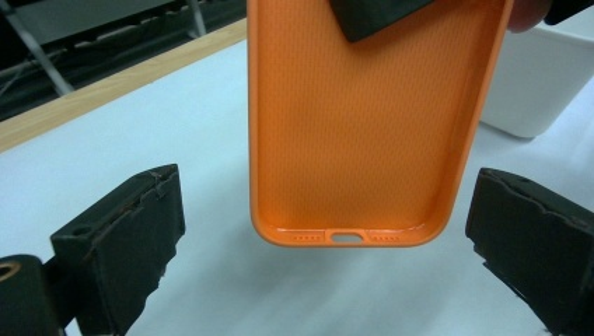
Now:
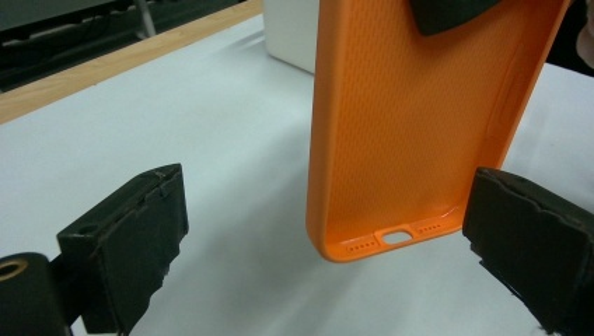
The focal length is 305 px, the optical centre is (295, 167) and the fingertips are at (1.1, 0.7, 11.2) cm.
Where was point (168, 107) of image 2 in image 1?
[216, 103]
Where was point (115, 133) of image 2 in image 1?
[168, 128]
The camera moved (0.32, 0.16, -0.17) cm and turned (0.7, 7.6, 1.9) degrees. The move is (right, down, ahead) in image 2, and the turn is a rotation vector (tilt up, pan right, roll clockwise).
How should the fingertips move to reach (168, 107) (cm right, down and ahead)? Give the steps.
Same point in image 1: (216, 103)
Lens distortion: small
Without the rotation = (216, 103) rotated by (-0.7, -7.6, -1.9) degrees = (169, 108)
Parallax in x = 169 − 168 = 1 px, too small to triangulate
Depth ≈ 30.9 cm
Right of the camera ≈ -13.0 cm
Down from the camera ≈ -6.2 cm
Offset = (right, down, depth) − fingertips = (-13.0, -6.2, 30.9) − (1.1, 0.7, 11.2) = (-14.1, -6.9, 19.7) cm
Would the fingertips close on that exact spot? no
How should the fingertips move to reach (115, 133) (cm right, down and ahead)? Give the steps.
Same point in image 1: (168, 128)
Lens distortion: small
Without the rotation = (168, 128) rotated by (-0.7, -7.6, -1.9) degrees = (116, 134)
Parallax in x = 116 − 115 = 1 px, too small to triangulate
Depth ≈ 28.0 cm
Right of the camera ≈ -16.7 cm
Down from the camera ≈ -3.2 cm
Offset = (right, down, depth) − fingertips = (-16.7, -3.2, 28.0) − (1.1, 0.7, 11.2) = (-17.8, -3.9, 16.8) cm
Would the fingertips close on that exact spot? no
